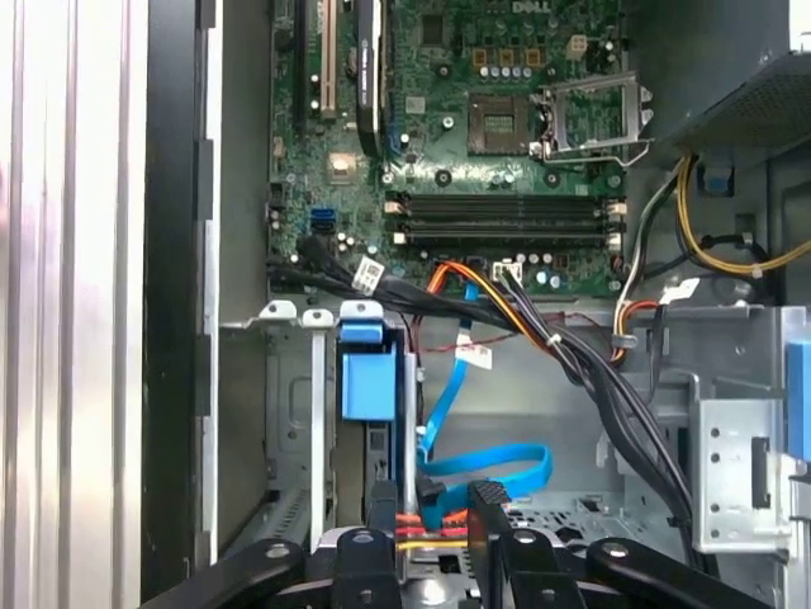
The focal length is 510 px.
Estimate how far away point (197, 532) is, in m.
0.192
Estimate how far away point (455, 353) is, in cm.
31.0
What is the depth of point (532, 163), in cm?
34.6
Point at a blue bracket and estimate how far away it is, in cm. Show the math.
Pixel: (798, 352)
Edges: (798, 343), (798, 458)
Span in the image = 458 - 343 = 115 px
Real span ≈ 4.5 cm
Depth = focal length * real span / span in the image = 510 * 4.5 / 115 = 20.0 cm
